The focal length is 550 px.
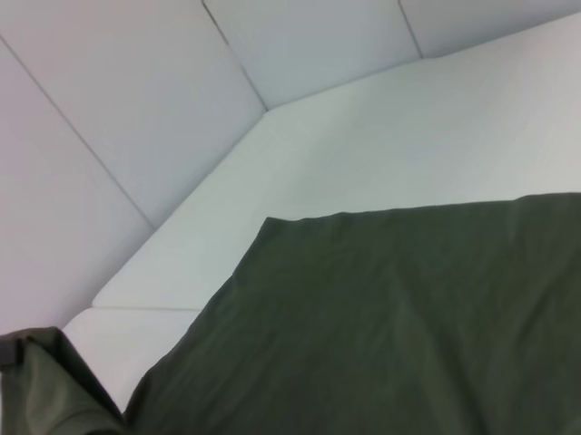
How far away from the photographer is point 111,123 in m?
0.99

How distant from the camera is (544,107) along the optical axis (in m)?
0.62

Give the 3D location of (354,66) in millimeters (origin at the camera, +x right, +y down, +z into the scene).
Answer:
(108, -283, 1016)

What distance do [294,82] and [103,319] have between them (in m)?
0.60

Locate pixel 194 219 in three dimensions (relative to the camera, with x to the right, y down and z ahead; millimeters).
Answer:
(-168, 0, 911)

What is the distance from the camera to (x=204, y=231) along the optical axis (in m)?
0.85

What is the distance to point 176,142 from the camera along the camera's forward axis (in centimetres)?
106.9

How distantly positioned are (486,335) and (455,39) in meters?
0.62

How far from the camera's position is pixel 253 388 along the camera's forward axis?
0.50 metres

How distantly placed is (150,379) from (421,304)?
0.31m

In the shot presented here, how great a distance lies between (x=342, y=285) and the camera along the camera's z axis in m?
0.54

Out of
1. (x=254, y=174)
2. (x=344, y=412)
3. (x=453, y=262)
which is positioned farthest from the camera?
(x=254, y=174)

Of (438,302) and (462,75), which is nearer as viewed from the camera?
(438,302)

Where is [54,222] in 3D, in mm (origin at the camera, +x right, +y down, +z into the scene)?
(-394, 4, 908)

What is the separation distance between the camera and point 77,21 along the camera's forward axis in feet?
3.14

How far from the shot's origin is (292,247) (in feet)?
2.13

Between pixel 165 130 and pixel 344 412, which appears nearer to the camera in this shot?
pixel 344 412

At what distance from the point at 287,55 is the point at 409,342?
776 millimetres

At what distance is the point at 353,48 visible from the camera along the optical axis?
99.3cm

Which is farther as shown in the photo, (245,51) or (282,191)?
(245,51)

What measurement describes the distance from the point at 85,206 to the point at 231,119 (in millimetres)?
358

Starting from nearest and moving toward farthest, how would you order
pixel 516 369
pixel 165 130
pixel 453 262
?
pixel 516 369 < pixel 453 262 < pixel 165 130

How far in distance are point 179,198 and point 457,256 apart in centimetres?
68.4
